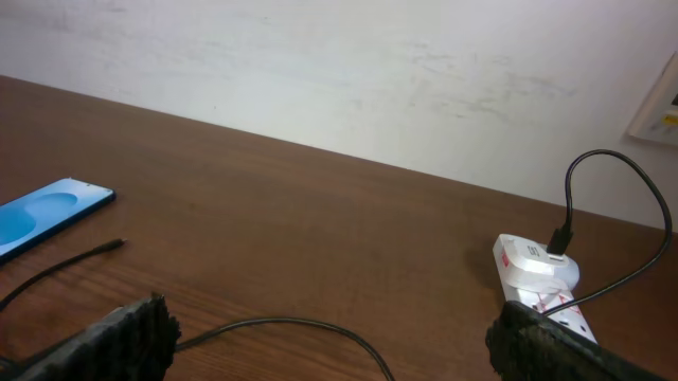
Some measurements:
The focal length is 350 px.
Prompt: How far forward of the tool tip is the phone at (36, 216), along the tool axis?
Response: Looks like 9.1 inches.

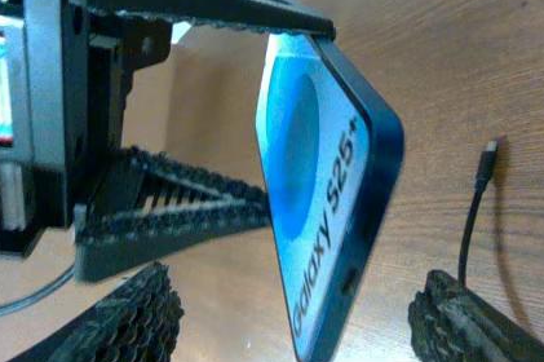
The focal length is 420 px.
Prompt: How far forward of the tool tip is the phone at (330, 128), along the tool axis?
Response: Looks like 1.0 inches.

